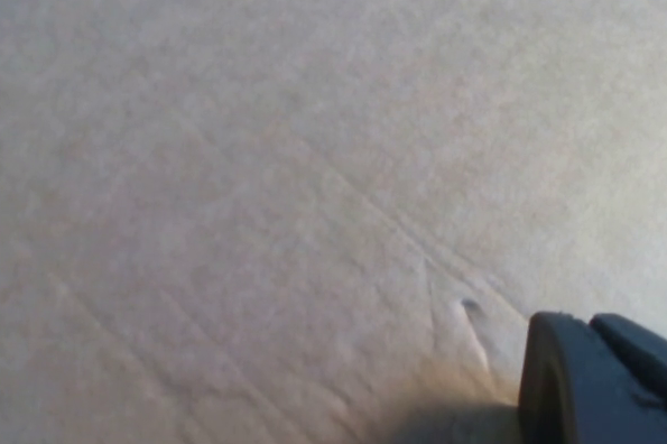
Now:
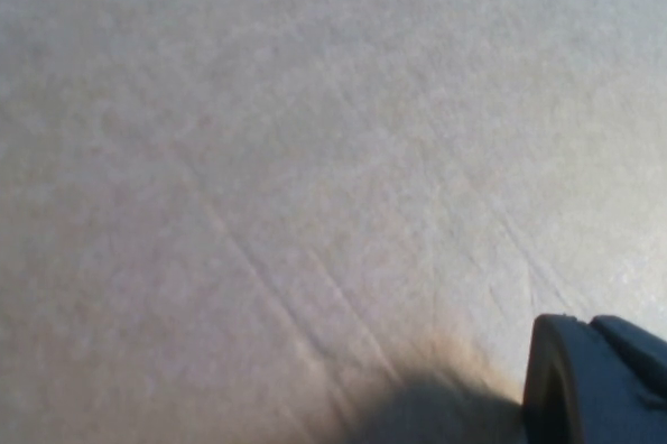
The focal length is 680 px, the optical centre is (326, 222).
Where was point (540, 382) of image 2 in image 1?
on the gripper
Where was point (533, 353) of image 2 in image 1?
on the gripper
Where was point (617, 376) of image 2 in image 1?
on the gripper
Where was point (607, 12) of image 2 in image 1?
out of view
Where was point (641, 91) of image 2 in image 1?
[578, 47]
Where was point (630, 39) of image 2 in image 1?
out of view
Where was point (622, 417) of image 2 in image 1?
on the gripper
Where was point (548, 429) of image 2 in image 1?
on the gripper
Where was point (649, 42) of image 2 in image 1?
out of view
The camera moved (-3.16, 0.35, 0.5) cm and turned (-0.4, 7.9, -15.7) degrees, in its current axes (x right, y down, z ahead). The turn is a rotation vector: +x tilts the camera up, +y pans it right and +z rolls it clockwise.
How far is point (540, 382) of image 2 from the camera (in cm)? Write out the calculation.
Same point in image 1: it moves with the camera, so can't triangulate
Estimated depth ≈ 10.8 cm
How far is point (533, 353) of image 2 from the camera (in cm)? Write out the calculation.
Same point in image 1: it moves with the camera, so can't triangulate
Estimated depth ≈ 11.4 cm
